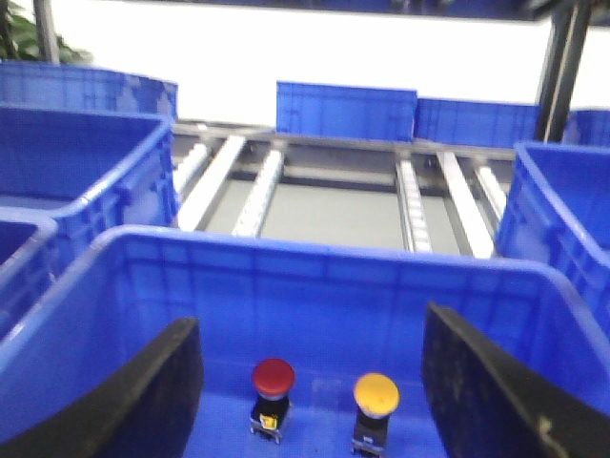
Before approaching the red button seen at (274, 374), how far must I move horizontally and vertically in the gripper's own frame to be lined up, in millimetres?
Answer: left by 30 mm, then down by 213 mm
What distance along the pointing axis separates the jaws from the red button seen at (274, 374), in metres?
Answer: 0.254 m
